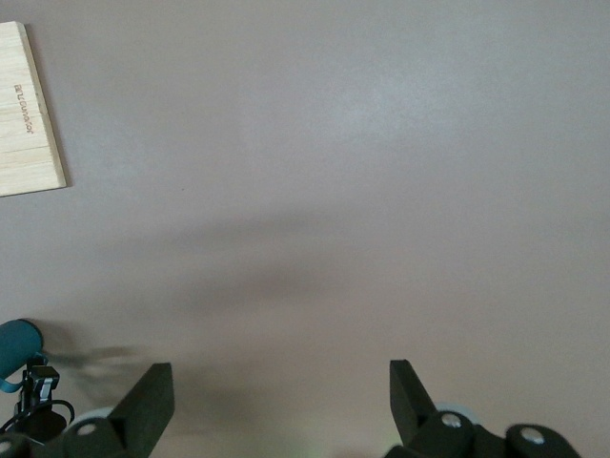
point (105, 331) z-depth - 0.636 m
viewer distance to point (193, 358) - 0.637 m
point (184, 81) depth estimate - 0.540 m
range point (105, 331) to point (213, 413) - 0.239 m
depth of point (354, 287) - 0.593 m
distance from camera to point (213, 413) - 0.658 m
